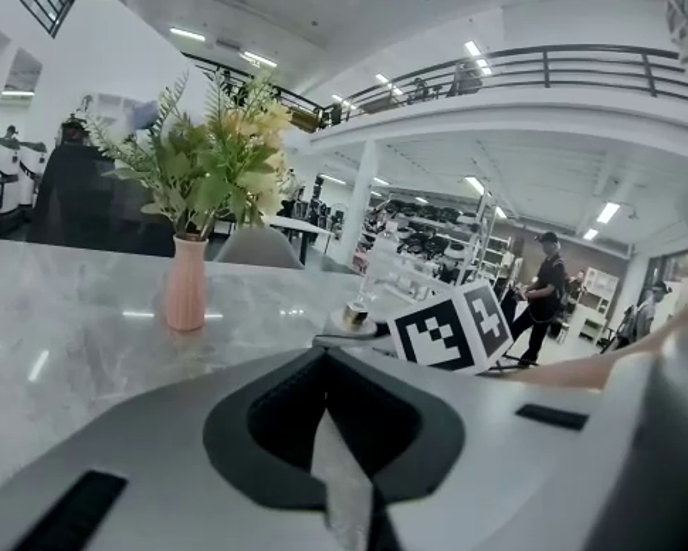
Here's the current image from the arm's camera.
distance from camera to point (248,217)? 0.24m.
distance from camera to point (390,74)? 3.25m.
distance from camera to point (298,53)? 3.58m.
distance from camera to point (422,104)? 2.37m.
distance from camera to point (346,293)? 0.59m.
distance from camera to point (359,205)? 3.45m.
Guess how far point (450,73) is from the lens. 2.21m.
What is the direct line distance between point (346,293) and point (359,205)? 3.11m.
